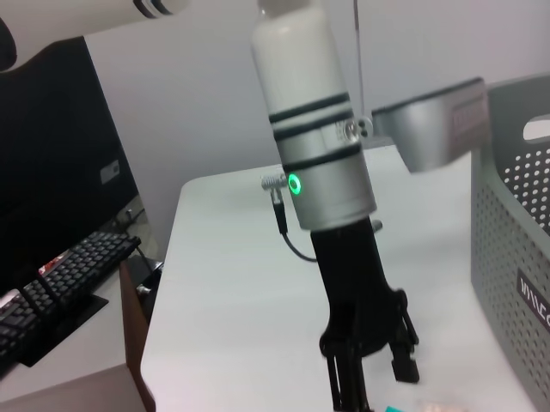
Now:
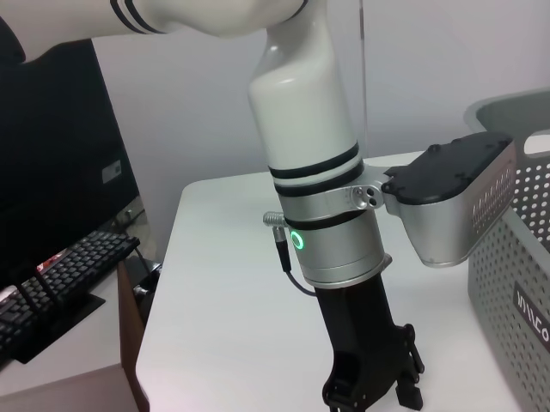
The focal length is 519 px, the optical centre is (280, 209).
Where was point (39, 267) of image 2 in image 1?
[41, 270]
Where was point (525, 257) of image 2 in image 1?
[527, 243]
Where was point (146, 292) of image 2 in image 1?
[149, 291]
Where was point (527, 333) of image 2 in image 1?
[532, 320]
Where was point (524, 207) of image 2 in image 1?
[525, 193]
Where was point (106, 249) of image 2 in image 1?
[108, 249]
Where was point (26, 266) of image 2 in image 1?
[28, 269]
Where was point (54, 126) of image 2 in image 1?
[50, 128]
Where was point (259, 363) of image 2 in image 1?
[263, 359]
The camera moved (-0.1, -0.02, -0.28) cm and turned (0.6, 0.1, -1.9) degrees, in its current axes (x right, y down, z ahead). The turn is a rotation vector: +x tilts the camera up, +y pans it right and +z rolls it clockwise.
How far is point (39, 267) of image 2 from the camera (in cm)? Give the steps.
Match in image 1: (41, 270)
Lens distortion: small
Corrected for the turn = (41, 270) rotated by (-0.6, -0.1, 1.9) degrees = (38, 268)
Parallax in x = 38 - 39 = -1 px, too small to triangulate
Depth ≈ 101.1 cm
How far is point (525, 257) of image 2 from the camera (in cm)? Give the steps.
Match in image 1: (527, 243)
Lens distortion: small
Corrected for the turn = (527, 243) rotated by (-0.6, -0.1, 1.9) degrees = (525, 257)
Parallax in x = 525 - 525 = 0 px, too small to triangulate
Depth ≈ 34.6 cm
